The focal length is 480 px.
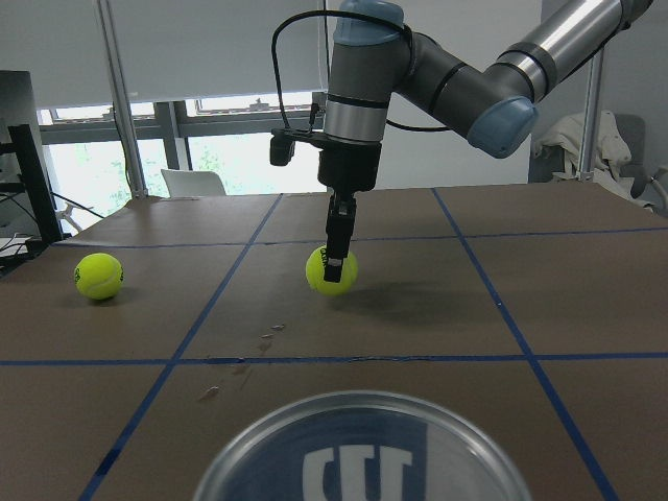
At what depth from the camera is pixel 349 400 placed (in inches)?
18.71

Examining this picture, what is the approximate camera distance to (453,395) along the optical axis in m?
0.476

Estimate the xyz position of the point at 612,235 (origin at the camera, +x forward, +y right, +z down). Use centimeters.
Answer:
(87.2, 50.1, -3.1)

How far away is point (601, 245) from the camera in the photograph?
0.825 metres

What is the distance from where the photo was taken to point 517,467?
38.8 centimetres

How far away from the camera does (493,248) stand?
2.739 ft

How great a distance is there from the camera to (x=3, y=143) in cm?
100.3

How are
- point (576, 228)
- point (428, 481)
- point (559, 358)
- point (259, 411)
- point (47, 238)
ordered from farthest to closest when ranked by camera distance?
point (47, 238), point (576, 228), point (559, 358), point (259, 411), point (428, 481)

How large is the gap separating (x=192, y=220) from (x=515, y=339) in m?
0.764

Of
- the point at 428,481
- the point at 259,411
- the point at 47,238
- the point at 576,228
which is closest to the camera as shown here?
the point at 428,481

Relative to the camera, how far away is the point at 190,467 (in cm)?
40.5

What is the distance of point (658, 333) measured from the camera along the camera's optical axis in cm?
55.9

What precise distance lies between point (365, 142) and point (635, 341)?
37.9cm

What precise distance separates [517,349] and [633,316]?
0.173 meters

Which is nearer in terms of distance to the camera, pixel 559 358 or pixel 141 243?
pixel 559 358

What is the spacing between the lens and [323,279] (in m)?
0.653

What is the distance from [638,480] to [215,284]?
1.911ft

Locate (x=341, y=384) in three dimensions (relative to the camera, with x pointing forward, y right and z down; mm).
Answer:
(501, 8, 137)

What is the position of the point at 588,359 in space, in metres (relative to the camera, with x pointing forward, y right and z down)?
(0.520, 0.273, 0.115)

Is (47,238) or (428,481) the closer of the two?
(428,481)

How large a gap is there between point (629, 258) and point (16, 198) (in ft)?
3.978

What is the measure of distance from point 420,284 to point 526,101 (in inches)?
11.43

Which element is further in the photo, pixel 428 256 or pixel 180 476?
pixel 428 256
